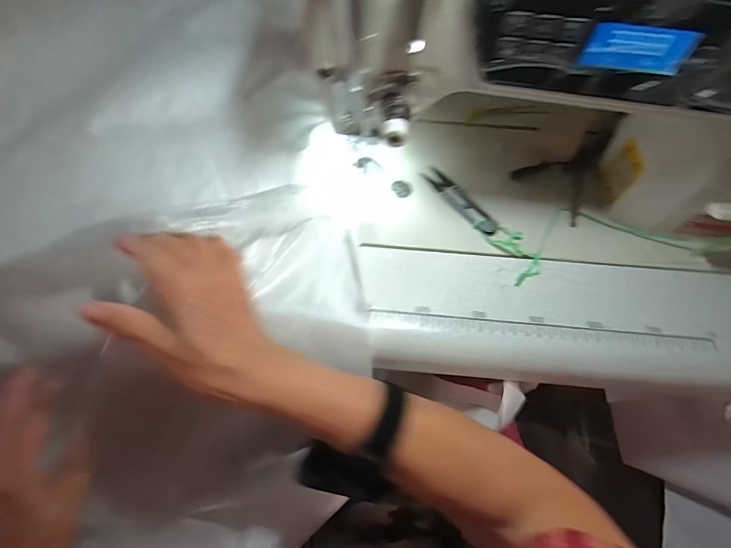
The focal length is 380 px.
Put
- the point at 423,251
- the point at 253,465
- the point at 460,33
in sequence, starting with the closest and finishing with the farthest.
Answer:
the point at 460,33 → the point at 423,251 → the point at 253,465

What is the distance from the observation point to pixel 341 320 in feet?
1.047

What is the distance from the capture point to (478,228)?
366 mm

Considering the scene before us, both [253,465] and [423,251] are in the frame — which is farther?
[253,465]

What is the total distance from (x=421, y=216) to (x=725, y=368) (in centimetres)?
28.7

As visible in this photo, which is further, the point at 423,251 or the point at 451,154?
the point at 451,154

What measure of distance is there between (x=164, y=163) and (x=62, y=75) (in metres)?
0.118

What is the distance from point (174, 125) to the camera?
334mm

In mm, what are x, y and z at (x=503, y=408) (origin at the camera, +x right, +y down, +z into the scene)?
(117, 114, 320)

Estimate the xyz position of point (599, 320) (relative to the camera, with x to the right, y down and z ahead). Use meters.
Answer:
(0.202, 0.040, 0.327)

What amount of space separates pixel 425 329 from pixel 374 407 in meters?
0.094

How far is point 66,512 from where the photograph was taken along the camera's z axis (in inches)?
11.26

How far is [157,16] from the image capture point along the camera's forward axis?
1.219 feet

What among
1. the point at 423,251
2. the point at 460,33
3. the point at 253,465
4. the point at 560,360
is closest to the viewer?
the point at 460,33

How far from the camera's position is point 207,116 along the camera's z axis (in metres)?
0.347

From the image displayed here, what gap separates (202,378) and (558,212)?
34.7cm

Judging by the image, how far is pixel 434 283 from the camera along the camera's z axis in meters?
0.346

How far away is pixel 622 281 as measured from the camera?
1.107ft

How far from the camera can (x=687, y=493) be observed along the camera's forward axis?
0.429m

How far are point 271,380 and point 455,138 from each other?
32.5 centimetres

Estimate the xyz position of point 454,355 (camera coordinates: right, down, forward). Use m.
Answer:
(0.075, 0.069, 0.317)

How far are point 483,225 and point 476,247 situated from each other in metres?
0.022
